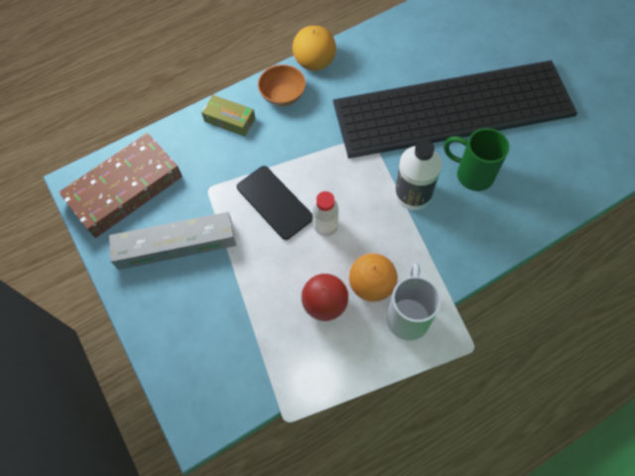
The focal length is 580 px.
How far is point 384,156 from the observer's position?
1050 mm

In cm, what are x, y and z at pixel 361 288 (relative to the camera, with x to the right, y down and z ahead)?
(6.8, 7.7, 88.4)

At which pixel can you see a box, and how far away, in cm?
[172, 240], 94.8 cm

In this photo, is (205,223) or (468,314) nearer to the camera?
(205,223)

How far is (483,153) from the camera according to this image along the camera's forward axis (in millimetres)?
1017

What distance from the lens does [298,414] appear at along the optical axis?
0.862m

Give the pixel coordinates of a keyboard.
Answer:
[451, 108]

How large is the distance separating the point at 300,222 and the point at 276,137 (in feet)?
0.619

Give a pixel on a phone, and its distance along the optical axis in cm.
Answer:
[275, 202], 100.5 cm

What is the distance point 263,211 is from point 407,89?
14.43 inches

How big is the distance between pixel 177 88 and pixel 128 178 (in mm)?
1047

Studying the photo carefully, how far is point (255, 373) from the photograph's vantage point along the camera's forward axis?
89.0 centimetres

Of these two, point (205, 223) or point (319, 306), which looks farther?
point (205, 223)

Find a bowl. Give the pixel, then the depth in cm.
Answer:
(282, 84), 112.0 cm

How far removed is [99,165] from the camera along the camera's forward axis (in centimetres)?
101.2

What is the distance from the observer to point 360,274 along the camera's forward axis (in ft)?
2.898

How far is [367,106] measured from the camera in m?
1.076

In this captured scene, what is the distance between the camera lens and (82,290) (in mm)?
1655

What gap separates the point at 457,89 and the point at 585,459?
2.527 feet

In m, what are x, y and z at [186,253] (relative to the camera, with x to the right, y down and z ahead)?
(-0.220, 0.026, 0.965)

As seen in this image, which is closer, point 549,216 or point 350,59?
point 549,216
